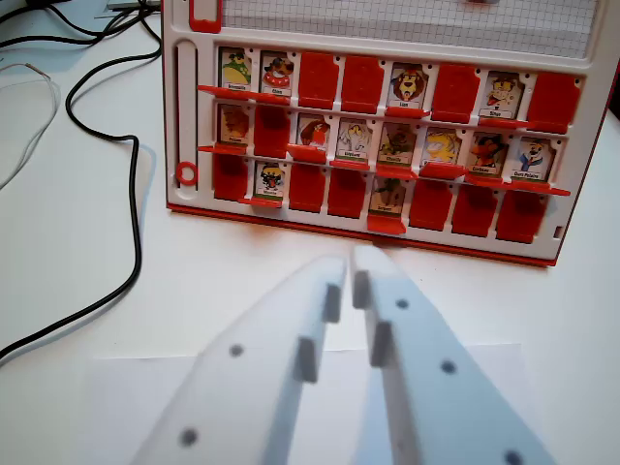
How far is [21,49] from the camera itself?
418 millimetres

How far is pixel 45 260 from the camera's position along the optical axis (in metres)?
0.269

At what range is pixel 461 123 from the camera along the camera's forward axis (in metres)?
0.231

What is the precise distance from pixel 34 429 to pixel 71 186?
0.646 ft

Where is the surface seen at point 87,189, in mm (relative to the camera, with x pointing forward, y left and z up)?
(304, 204, 30)

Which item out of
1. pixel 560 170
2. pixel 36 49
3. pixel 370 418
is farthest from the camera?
pixel 36 49

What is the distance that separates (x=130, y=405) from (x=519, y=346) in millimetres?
260

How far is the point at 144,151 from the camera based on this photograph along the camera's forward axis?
12.84 inches

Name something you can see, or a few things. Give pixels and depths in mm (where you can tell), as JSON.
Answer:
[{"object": "black cable", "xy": [133, 194]}, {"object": "thin white wire", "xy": [55, 104]}, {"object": "bare white table", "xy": [77, 291], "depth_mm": 256}, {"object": "frog card", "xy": [234, 70], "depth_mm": 248}]

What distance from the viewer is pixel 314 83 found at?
23.7 centimetres

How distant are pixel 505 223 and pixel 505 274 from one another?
0.040 meters

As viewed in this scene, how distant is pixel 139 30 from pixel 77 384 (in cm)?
41.4

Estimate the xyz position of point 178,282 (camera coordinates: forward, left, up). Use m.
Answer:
(0.258, 0.103, -0.046)

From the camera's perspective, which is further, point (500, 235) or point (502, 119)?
point (500, 235)

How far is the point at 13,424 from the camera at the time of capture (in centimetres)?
20.9

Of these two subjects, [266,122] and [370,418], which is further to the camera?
[266,122]

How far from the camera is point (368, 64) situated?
22.8 centimetres

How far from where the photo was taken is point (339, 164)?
249 mm
